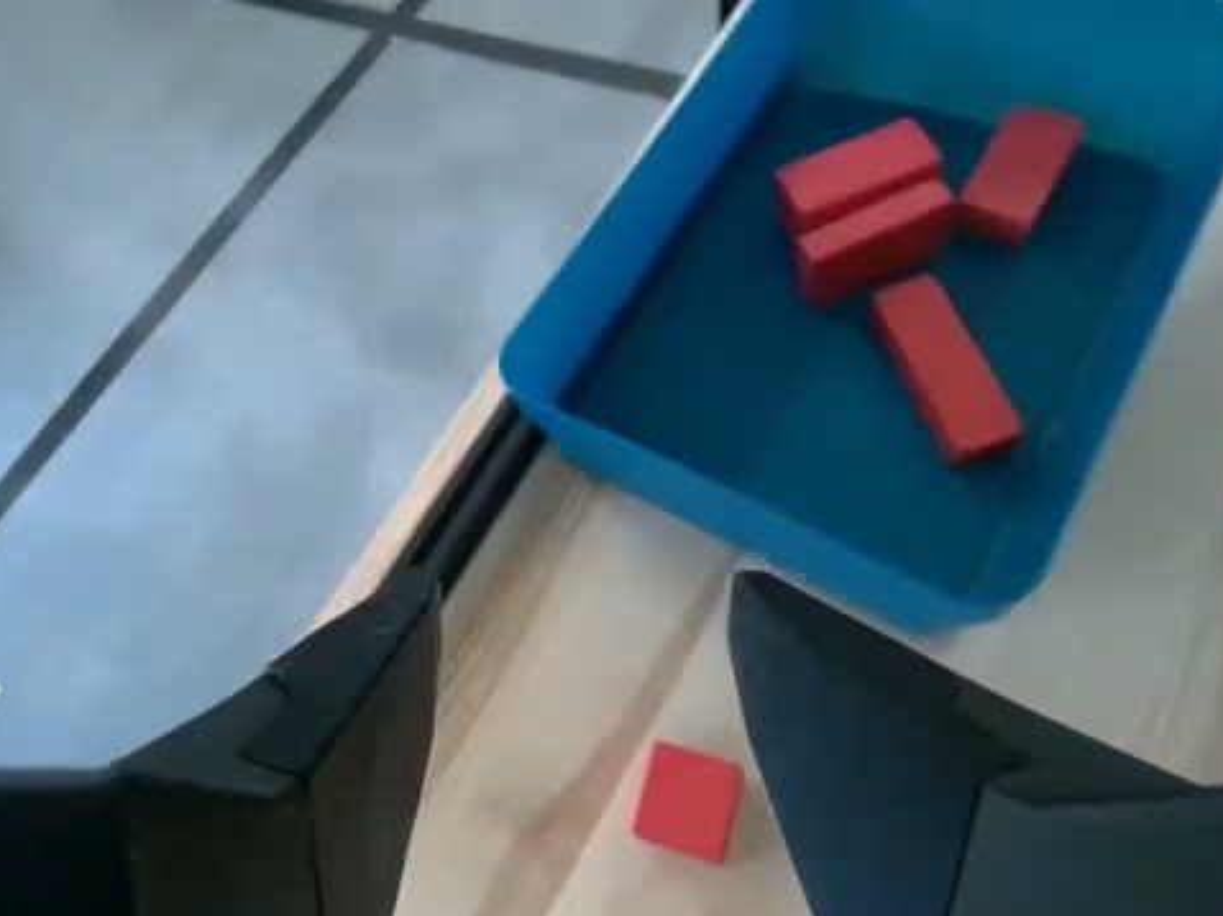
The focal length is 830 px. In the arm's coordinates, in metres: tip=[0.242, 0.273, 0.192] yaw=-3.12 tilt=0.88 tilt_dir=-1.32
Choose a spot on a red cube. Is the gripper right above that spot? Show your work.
Red cube: at (692, 781)
Where the gripper would land: (711, 790)
Offset right in the picture: about -0.006 m
Offset up in the picture: about 0.003 m
Picture right, in the arm's axes = (cos(yaw), sin(yaw)) = (cos(-3.12), sin(-3.12)) = (-1.000, -0.022)
Picture up, in the arm's axes = (-sin(yaw), cos(yaw)) = (0.022, -1.000)
Move = offset right * picture right + offset up * picture up = -0.006 * (-1.000, -0.022) + 0.003 * (0.022, -1.000) = (0.006, -0.003) m
Target = tip + move = (0.242, 0.273) + (0.006, -0.003) = (0.248, 0.270) m
Length of the move = sqrt(0.006^2 + (-0.003)^2) = 0.007 m
Lined up (within 0.02 m)? 0.007 < 0.02, so yes
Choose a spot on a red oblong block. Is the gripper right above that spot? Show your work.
Red oblong block: at (965, 408)
Where the gripper would land: (711, 790)
Offset right in the picture: about 0.106 m
Offset up in the picture: about 0.128 m
Picture right, in the arm's axes = (cos(yaw), sin(yaw)) = (cos(-3.12), sin(-3.12)) = (-1.000, -0.022)
Picture up, in the arm's axes = (-sin(yaw), cos(yaw)) = (0.022, -1.000)
Move = offset right * picture right + offset up * picture up = 0.106 * (-1.000, -0.022) + 0.128 * (0.022, -1.000) = (-0.103, -0.130) m
Target = tip + move = (0.242, 0.273) + (-0.103, -0.130) = (0.139, 0.143) m
Length of the move = sqrt((-0.103)^2 + (-0.130)^2) = 0.166 m
Lined up (within 0.02 m)? 0.166 >= 0.02, so no
